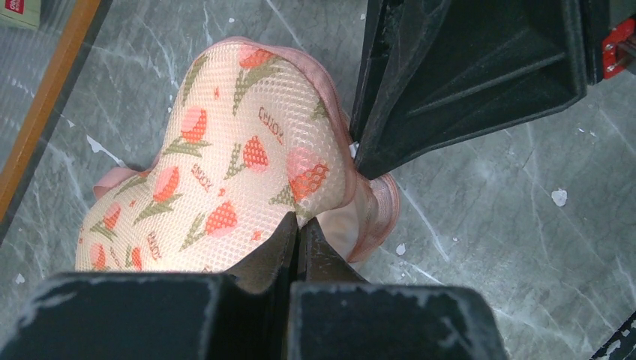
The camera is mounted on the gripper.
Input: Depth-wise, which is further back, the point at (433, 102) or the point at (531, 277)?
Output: That's the point at (531, 277).
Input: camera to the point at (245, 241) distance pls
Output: The camera is 16.6 centimetres from the point at (245, 241).
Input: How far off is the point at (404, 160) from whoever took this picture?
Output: About 13.4 centimetres from the camera.
